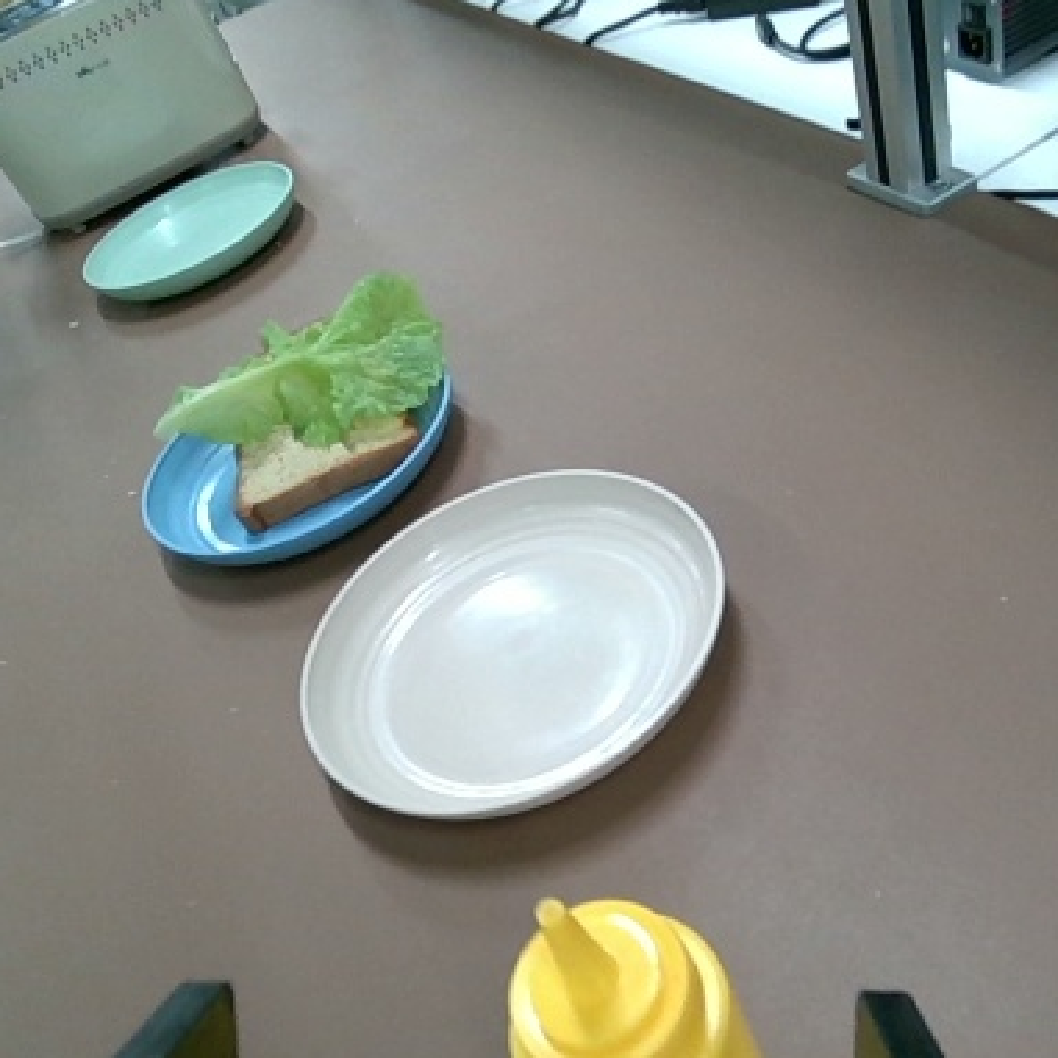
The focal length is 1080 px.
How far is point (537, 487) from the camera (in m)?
0.538
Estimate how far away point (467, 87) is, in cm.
103.8
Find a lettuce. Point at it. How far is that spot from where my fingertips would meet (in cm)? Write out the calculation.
Where the fingertips would meet: pixel (556, 1015), depth ~ 16.4 cm
Lettuce: pixel (331, 376), depth ~ 61.6 cm
Forward = object depth - fingertip depth = 61.6 - 16.4 = 45.2 cm
Right of the fingertips ~ -15.9 cm
Down from the fingertips ~ -20.2 cm
Straight-line distance = sqrt(forward**2 + right**2 + down**2) = sqrt(45.2**2 + (-15.9)**2 + (-20.2)**2) = 52.0 cm
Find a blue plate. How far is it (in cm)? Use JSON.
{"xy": [190, 492], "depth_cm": 64.7}
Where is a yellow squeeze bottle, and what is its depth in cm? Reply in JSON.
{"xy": [628, 1034], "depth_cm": 20.5}
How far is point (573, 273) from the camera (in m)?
0.726
